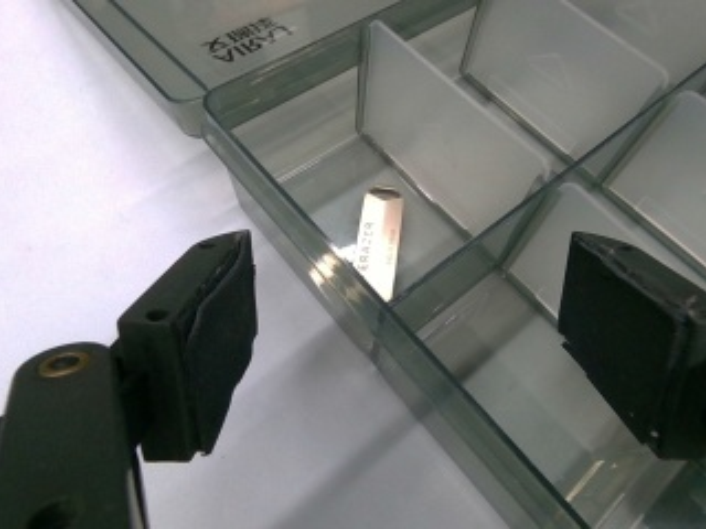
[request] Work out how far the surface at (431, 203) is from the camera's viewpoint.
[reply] 14.5cm
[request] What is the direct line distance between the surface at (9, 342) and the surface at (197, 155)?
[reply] 7.2cm
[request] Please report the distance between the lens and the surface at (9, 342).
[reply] 12.4cm
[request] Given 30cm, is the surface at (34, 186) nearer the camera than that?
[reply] Yes
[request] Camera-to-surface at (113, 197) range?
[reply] 14.5cm
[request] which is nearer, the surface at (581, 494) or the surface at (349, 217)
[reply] The surface at (581, 494)
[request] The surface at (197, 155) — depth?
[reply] 15.3cm
